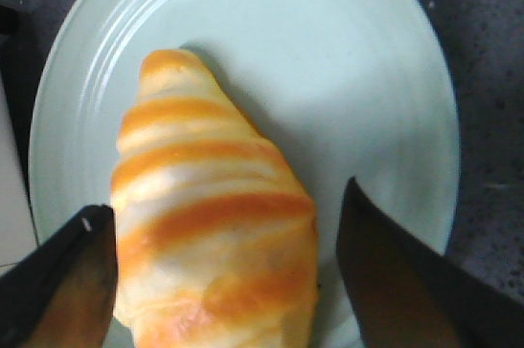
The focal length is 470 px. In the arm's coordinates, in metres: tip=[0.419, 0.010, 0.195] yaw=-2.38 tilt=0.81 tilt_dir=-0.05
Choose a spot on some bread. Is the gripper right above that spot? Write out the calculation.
Bread: pixel (216, 235)
Where the gripper would land: (281, 229)
Error right in the image ≈ -0.014 m
Error up in the image ≈ -0.002 m
Image right, in the arm's axes = (cos(yaw), sin(yaw)) = (cos(-2.38), sin(-2.38)) = (-0.724, -0.690)
Image up, in the arm's axes = (-sin(yaw), cos(yaw)) = (0.690, -0.724)
Move = error right * image right + error up * image up = -0.014 * (-0.724, -0.690) + (-0.002) * (0.690, -0.724) = (0.009, 0.011) m
Target = tip + move = (0.419, 0.010) + (0.009, 0.011) = (0.428, 0.021) m
Distance to move = sqrt(0.009^2 + 0.011^2) = 0.014 m
Lined up (within 0.02 m)? 0.014 < 0.02, so yes
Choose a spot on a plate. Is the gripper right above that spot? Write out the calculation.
Plate: pixel (307, 27)
Where the gripper would land: (281, 229)
Error right in the image ≈ -0.006 m (measured parallel to the ground, though from here the point appears right of the landing spot)
Error up in the image ≈ 0.076 m
Image right, in the arm's axes = (cos(yaw), sin(yaw)) = (cos(-2.38), sin(-2.38)) = (-0.724, -0.690)
Image up, in the arm's axes = (-sin(yaw), cos(yaw)) = (0.690, -0.724)
Move = error right * image right + error up * image up = -0.006 * (-0.724, -0.690) + 0.076 * (0.690, -0.724) = (0.057, -0.051) m
Target = tip + move = (0.419, 0.010) + (0.057, -0.051) = (0.476, -0.041) m
Distance to move = sqrt(0.057^2 + (-0.051)^2) = 0.076 m
Lined up (within 0.02 m)? 0.076 >= 0.02, so no
